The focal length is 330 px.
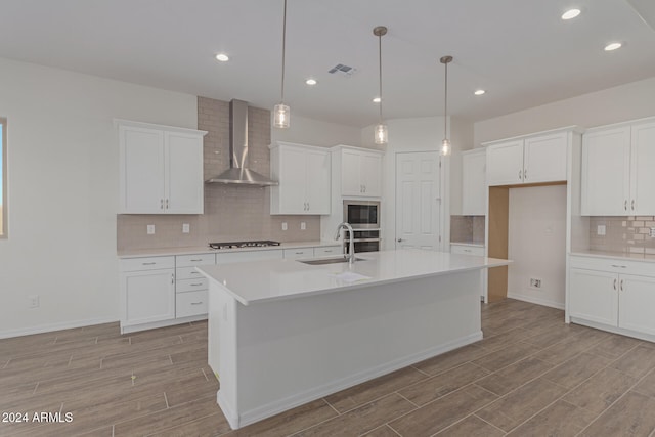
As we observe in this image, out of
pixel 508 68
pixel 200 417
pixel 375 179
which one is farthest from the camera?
pixel 375 179

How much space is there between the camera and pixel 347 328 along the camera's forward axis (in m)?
2.56

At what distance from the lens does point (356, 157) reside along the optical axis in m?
5.28

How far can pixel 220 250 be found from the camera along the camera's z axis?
13.4ft

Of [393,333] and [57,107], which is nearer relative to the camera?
[393,333]

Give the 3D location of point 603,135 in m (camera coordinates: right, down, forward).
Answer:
(3.28, -0.99, 3.94)

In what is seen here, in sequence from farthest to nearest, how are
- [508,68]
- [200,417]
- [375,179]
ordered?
[375,179], [508,68], [200,417]

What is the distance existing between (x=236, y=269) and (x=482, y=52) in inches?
121

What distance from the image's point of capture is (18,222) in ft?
11.6

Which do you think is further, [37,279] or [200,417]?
[37,279]

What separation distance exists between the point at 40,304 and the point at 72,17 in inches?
116

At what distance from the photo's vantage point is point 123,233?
13.3 ft

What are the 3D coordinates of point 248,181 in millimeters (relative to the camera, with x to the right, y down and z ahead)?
(-1065, -494, 4449)

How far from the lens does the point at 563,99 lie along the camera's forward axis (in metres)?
4.54

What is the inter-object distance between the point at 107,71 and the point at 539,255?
6139mm

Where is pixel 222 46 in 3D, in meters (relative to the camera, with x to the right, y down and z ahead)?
(-0.99, -1.63, 3.13)

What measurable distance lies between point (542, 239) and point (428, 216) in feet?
5.42

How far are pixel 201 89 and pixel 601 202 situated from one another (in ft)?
16.8

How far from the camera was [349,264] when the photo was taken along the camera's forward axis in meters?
2.93

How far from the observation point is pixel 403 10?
258cm

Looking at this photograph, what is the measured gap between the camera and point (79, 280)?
3850 mm

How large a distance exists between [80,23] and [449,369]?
427 cm

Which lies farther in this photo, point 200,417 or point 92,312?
point 92,312
